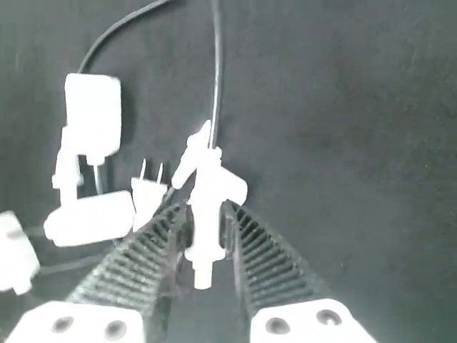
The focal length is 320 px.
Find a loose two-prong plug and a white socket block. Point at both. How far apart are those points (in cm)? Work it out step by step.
Loose two-prong plug: at (148, 191), depth: about 22.3 cm
White socket block: at (88, 216), depth: about 20.8 cm
Difference across the image: about 3.8 cm
Depth difference = 22.3 - 20.8 = 1.5 cm
Straight-line distance = sqrt(difference across the image^2 + depth difference^2) = sqrt(3.8^2 + 1.5^2) = 4.1 cm
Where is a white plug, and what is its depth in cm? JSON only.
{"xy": [211, 184], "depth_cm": 13.2}
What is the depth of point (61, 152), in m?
0.220
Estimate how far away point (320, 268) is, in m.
0.239
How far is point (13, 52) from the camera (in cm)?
22.4
